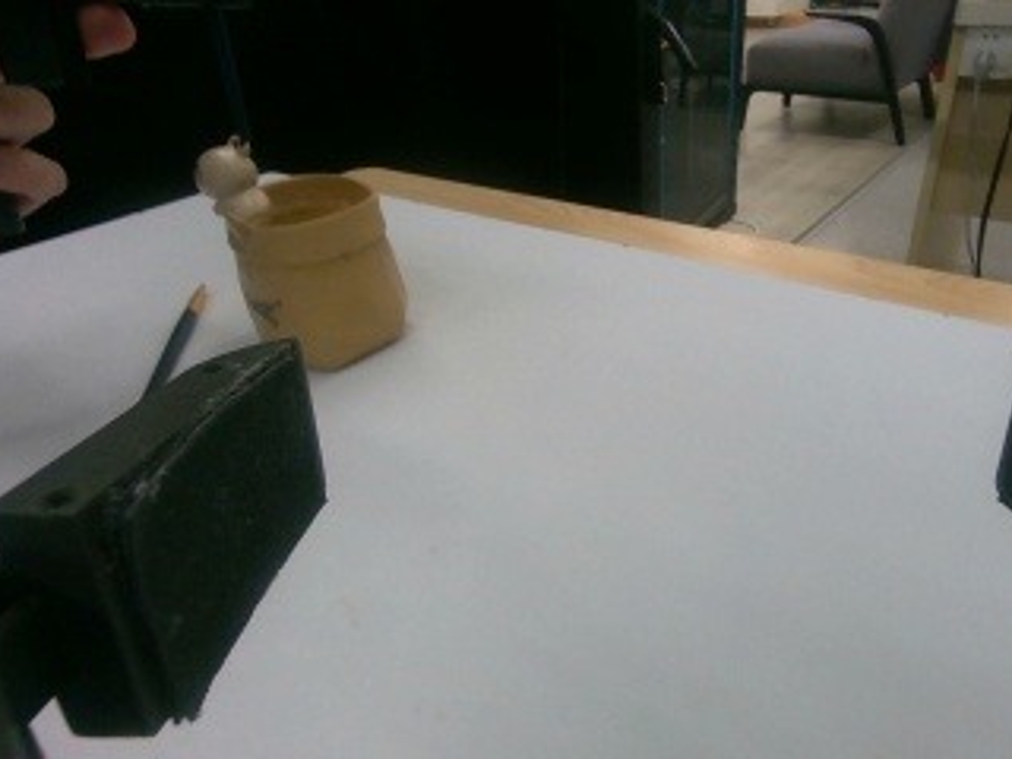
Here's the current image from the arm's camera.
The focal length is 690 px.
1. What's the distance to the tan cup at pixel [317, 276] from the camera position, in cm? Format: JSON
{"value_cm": 31.8}
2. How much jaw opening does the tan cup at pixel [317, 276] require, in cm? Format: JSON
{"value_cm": 7.2}
